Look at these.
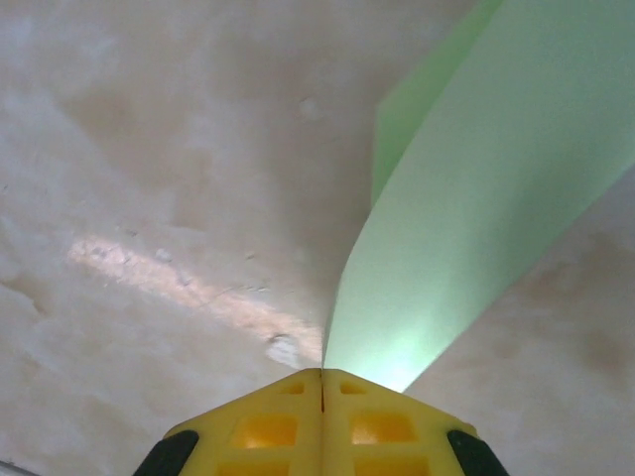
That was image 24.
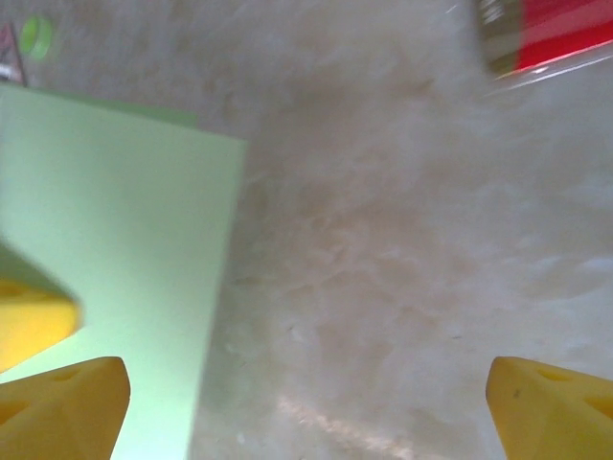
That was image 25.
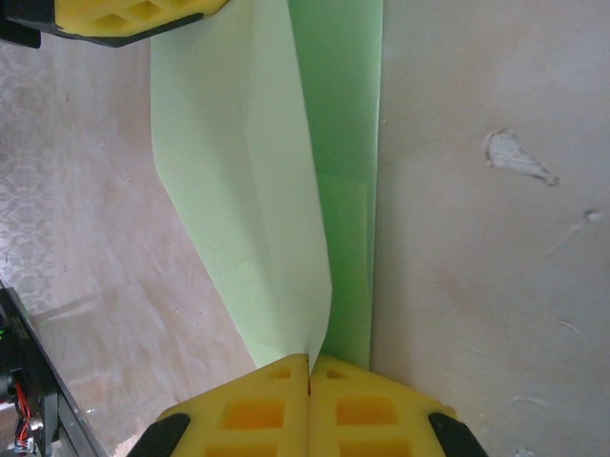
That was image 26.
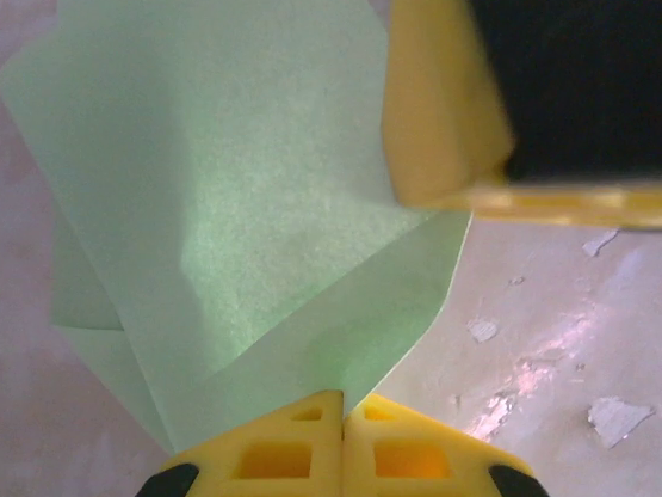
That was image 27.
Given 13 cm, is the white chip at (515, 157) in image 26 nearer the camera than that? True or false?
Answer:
true
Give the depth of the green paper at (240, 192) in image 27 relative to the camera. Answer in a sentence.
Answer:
The range from the camera to the green paper at (240, 192) in image 27 is 12.6 cm.
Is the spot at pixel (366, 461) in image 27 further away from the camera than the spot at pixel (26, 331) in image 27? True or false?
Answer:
false
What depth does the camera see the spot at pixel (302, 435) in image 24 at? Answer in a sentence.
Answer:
In camera coordinates, the spot at pixel (302, 435) in image 24 has a depth of 6.3 cm.
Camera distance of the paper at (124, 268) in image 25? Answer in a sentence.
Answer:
In camera coordinates, the paper at (124, 268) in image 25 has a depth of 17.3 cm.
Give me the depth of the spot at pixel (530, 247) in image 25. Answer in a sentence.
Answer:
The depth at the spot at pixel (530, 247) in image 25 is 16.6 cm.
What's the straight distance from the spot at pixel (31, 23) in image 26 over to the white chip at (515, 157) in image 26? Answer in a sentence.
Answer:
A straight line from the spot at pixel (31, 23) in image 26 to the white chip at (515, 157) in image 26 would be 12.2 cm long.
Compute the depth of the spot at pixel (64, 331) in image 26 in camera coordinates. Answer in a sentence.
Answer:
The spot at pixel (64, 331) in image 26 has a depth from the camera of 25.7 cm.
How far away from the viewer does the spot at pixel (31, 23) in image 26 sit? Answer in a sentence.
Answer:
The spot at pixel (31, 23) in image 26 is at a depth of 9.9 cm.
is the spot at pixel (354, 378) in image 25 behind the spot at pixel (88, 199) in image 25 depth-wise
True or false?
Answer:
true
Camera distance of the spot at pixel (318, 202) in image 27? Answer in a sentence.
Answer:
The camera sees the spot at pixel (318, 202) in image 27 at a depth of 12.6 cm.
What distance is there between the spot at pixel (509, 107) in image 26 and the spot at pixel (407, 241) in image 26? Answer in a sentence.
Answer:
The estimated distance from the spot at pixel (407, 241) in image 26 to the spot at pixel (509, 107) in image 26 is 3.0 cm.
